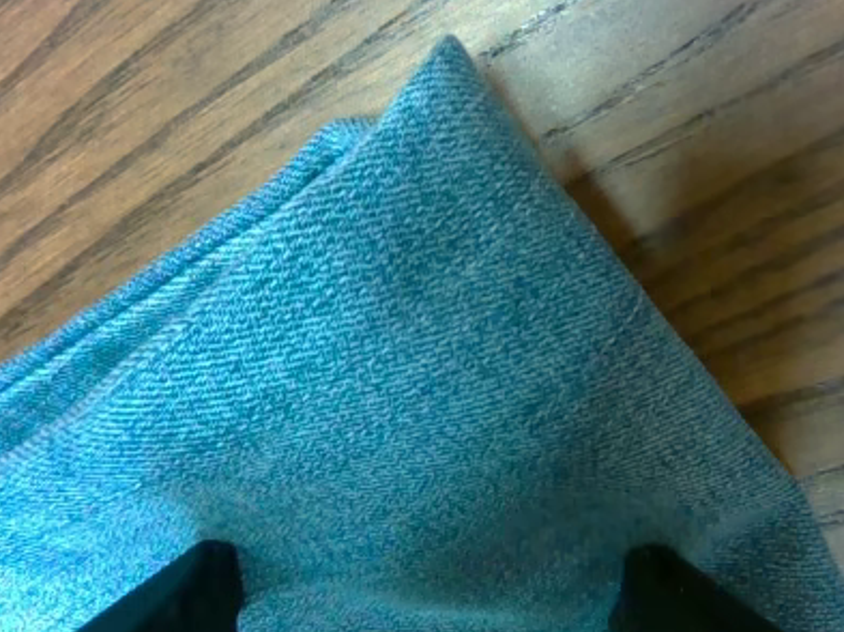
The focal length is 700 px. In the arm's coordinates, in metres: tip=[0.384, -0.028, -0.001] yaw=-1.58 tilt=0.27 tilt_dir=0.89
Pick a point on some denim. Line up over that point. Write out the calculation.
Denim: pixel (385, 392)
Going straight down, the gripper lands at: (436, 557)
Gap right in the image ≈ -0.007 m
Gap up in the image ≈ 0.025 m
Image right, in the arm's axes = (cos(yaw), sin(yaw)) = (cos(-1.58), sin(-1.58)) = (-0.009, -1.000)
Image up, in the arm's axes = (-sin(yaw), cos(yaw)) = (1.000, -0.009)
Move = gap right * image right + gap up * image up = -0.007 * (-0.009, -1.000) + 0.025 * (1.000, -0.009) = (0.025, 0.007) m
Goal = tip + move = (0.384, -0.028) + (0.025, 0.007) = (0.409, -0.021) m
Distance to move = sqrt(0.025^2 + 0.007^2) = 0.026 m
Lined up to begin with (within 0.02 m)? 0.026 >= 0.02, so no
